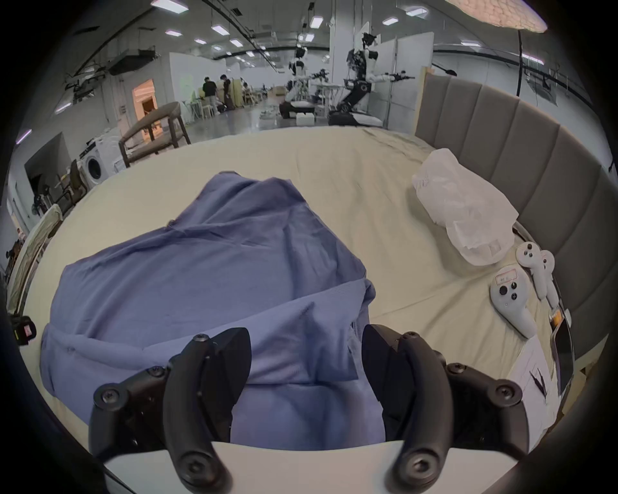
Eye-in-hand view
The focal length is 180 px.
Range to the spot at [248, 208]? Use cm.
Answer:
25
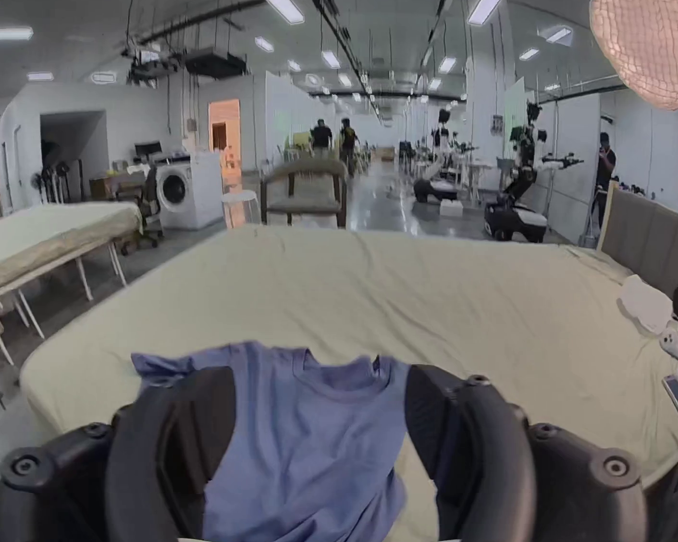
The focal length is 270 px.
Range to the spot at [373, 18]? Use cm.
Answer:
529
